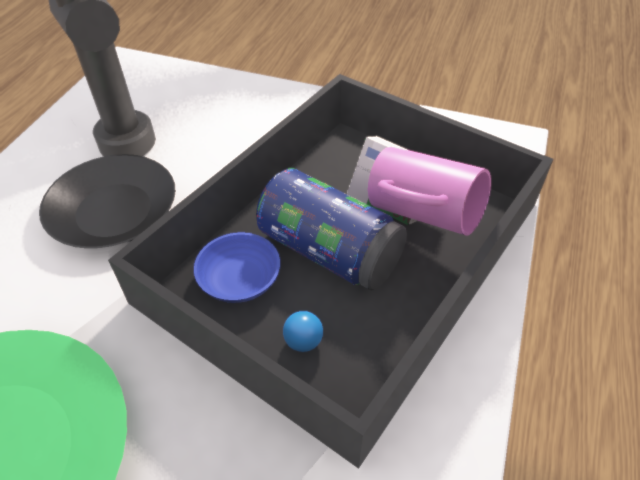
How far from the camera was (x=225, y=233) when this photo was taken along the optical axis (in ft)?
2.22

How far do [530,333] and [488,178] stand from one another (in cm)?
106.5

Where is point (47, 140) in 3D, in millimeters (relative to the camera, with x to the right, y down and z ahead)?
(-384, -140, 797)

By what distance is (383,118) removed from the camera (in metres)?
0.76

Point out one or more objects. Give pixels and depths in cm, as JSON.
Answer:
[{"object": "plate", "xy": [106, 201], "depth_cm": 71.1}, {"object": "bowl", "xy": [237, 267], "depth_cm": 63.6}]

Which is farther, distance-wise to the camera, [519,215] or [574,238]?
[574,238]

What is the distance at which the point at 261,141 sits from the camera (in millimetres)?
675

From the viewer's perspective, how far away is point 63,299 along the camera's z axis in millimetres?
618

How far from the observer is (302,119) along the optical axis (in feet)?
2.37

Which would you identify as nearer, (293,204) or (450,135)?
(293,204)

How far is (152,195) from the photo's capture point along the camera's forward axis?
0.71 meters

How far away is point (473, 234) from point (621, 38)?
2.34 m

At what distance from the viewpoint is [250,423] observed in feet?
1.72

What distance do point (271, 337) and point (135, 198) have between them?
0.896 feet

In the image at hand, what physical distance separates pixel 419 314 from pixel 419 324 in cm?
1.2

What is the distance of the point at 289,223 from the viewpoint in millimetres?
601

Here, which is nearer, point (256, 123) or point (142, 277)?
point (142, 277)

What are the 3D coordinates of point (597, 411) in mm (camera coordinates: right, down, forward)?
(675, 417, 1375)
